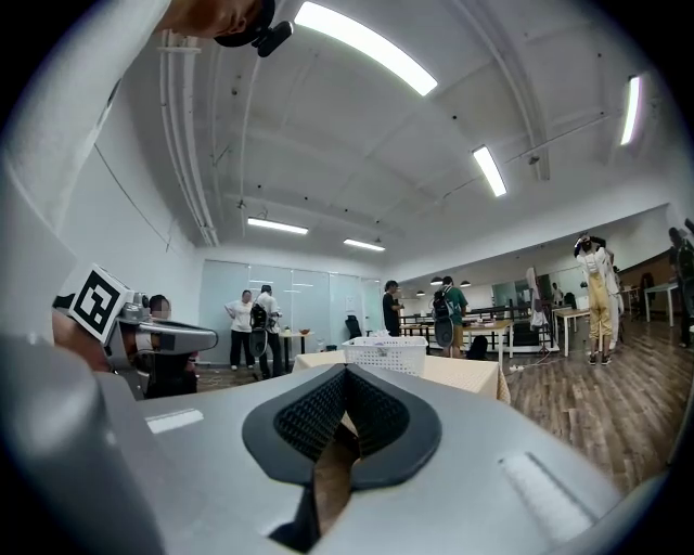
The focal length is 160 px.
* **nearest to cam (the point at (378, 172)|the point at (253, 258)):** The point at (378, 172).
* **more distant of the point at (226, 149) / the point at (247, 184):** The point at (247, 184).
* **the point at (363, 265) distance to camera:** 5.44 m.
